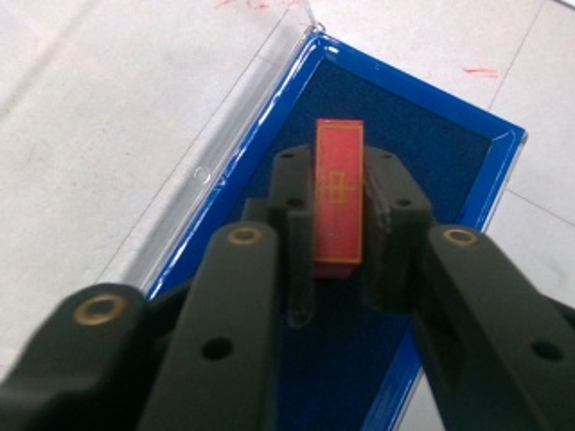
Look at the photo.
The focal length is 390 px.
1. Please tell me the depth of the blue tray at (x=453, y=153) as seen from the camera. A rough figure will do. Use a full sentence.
The z-distance from the camera to the blue tray at (x=453, y=153) is 13 cm.
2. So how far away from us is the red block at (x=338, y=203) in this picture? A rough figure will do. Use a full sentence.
From the look of it, the red block at (x=338, y=203) is 10 cm from the camera.
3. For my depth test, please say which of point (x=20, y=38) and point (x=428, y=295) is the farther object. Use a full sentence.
Of point (x=20, y=38) and point (x=428, y=295), the camera is farther from point (x=20, y=38).
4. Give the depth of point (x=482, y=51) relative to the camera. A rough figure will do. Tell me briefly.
Point (x=482, y=51) is at a depth of 15 cm.
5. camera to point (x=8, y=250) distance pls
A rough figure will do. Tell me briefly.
The camera depth at point (x=8, y=250) is 14 cm.
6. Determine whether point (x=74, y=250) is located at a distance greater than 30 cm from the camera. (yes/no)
No
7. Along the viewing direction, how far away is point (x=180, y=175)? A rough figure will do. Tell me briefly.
The camera sees point (x=180, y=175) at a depth of 15 cm.
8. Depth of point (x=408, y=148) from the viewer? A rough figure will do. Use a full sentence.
From the look of it, point (x=408, y=148) is 13 cm from the camera.
